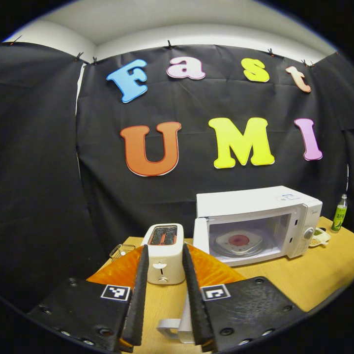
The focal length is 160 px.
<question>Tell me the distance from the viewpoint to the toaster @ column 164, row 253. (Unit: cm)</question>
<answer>~33.8 centimetres</answer>
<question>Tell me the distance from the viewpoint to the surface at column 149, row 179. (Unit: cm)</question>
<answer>~73.8 centimetres</answer>
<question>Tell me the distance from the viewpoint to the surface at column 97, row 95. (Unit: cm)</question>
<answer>~69.7 centimetres</answer>
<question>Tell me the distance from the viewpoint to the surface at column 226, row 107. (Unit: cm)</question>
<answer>~71.4 centimetres</answer>
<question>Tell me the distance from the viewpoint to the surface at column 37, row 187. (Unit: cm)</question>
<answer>~47.1 centimetres</answer>
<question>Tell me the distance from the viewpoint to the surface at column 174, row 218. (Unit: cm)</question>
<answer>~73.9 centimetres</answer>
